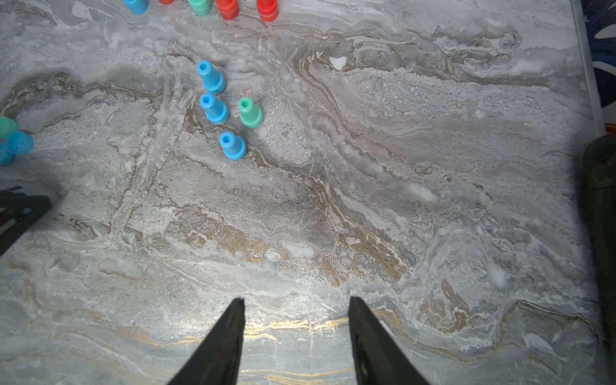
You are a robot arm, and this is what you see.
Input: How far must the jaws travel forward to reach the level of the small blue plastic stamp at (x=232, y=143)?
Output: Close to 15.9 cm.
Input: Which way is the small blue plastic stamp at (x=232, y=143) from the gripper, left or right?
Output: Left, no doubt.
